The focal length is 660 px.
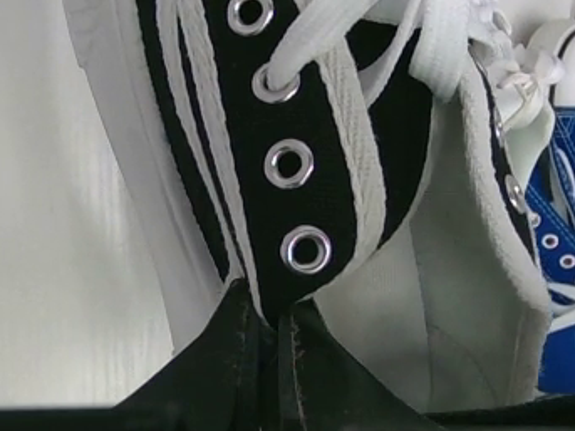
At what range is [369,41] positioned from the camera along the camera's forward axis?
126 mm

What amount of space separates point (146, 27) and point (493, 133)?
0.072m

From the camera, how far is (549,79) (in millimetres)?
301

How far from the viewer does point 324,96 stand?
12.0 cm

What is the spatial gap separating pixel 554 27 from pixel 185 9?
1.306 feet

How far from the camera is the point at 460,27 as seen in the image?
0.123 metres

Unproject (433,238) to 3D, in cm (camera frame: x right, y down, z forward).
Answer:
(3.1, 0.5, 14.3)

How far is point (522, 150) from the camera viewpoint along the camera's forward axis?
0.322 m

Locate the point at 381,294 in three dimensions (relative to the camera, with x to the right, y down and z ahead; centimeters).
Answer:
(2.1, 1.8, 14.7)

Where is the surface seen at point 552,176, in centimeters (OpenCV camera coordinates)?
(17.0, -2.5, 42.4)

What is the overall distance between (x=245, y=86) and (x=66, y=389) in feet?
0.725

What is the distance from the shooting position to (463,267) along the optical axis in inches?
5.48

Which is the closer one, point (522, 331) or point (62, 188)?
point (522, 331)

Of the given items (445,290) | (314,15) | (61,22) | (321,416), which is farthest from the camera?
(61,22)

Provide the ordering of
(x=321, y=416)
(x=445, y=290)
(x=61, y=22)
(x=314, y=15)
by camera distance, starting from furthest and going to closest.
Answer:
(x=61, y=22) → (x=445, y=290) → (x=314, y=15) → (x=321, y=416)

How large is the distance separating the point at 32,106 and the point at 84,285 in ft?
0.272

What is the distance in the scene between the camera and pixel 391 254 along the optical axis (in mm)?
146

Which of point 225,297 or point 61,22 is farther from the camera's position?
point 61,22

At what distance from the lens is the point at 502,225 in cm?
13.0

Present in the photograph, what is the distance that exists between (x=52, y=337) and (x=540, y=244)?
294 mm

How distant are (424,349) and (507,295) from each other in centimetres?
2.7

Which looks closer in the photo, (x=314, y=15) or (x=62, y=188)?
(x=314, y=15)

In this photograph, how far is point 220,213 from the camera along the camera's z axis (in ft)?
0.422
